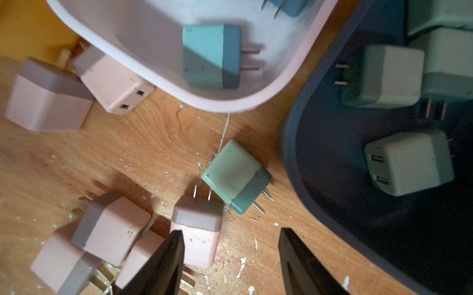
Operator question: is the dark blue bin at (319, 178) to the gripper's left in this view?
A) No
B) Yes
A
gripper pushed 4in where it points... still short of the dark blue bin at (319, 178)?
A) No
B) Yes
A
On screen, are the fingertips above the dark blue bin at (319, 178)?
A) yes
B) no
B
